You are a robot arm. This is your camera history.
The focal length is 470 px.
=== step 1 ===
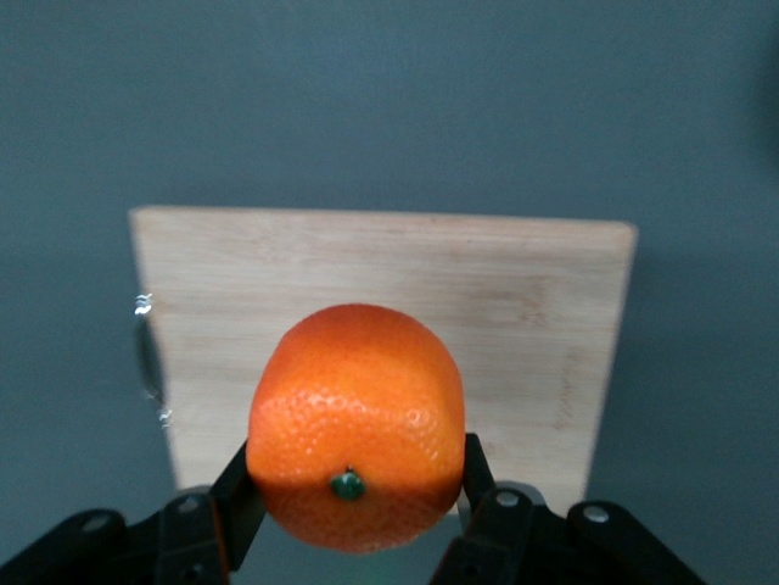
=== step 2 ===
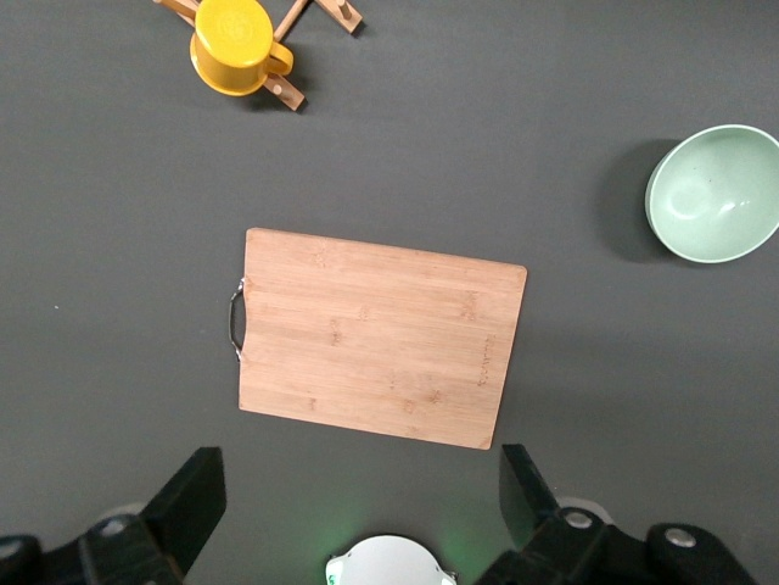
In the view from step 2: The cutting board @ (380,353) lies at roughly 22.8 in from the camera.
